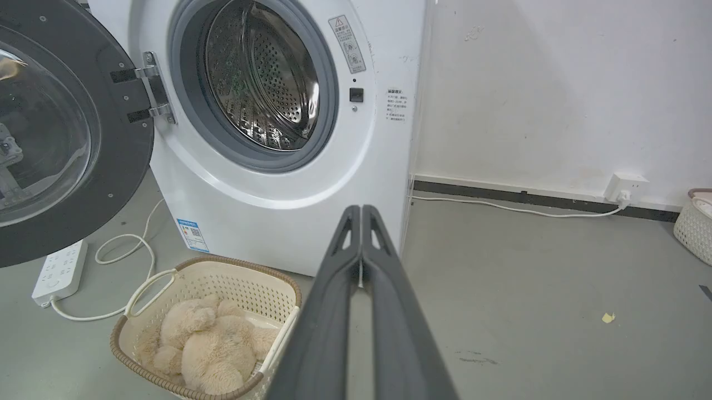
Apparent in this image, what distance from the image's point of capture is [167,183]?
65.3cm

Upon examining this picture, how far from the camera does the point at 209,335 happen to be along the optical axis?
0.474 m

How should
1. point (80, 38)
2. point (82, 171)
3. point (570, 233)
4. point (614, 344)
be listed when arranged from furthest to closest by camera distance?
point (570, 233), point (614, 344), point (82, 171), point (80, 38)

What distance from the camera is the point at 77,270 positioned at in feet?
2.420

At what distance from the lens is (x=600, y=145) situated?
2.725ft

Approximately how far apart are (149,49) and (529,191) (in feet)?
3.720

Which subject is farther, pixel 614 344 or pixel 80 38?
pixel 614 344

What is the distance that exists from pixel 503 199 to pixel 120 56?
44.59 inches

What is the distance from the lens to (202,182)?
617 mm

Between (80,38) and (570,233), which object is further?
(570,233)

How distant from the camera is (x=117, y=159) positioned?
50.2cm

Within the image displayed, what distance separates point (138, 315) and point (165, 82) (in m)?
0.448

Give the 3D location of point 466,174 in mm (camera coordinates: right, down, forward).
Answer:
(411, -83, 994)

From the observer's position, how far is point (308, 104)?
0.836m

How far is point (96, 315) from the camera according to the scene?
635 mm

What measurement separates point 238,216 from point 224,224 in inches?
2.49

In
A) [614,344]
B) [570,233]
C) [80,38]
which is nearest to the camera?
[80,38]

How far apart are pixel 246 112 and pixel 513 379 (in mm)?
840

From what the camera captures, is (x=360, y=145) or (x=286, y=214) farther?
(x=286, y=214)

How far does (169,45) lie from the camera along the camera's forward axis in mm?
484

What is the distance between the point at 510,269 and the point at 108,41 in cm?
101.0

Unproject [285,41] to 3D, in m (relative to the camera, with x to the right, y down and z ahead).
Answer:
(-0.193, -0.439, 0.760)

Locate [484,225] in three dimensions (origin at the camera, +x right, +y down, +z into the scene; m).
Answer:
(0.434, 0.096, 0.909)
